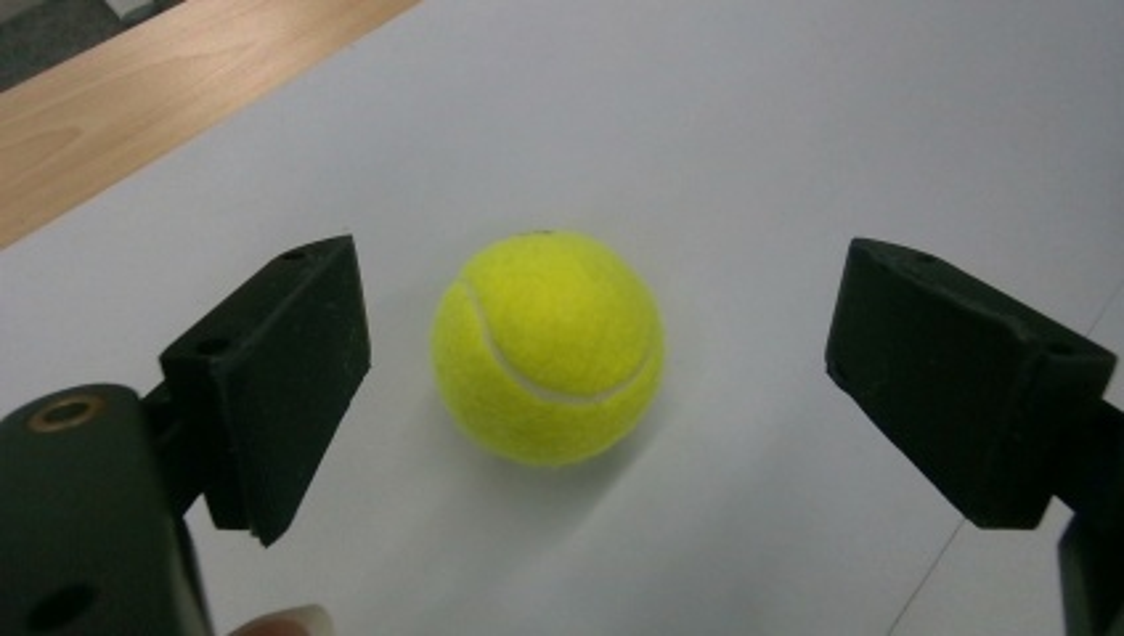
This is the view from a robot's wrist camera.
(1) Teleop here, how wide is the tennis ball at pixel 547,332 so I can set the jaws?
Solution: Approximately 60 mm.
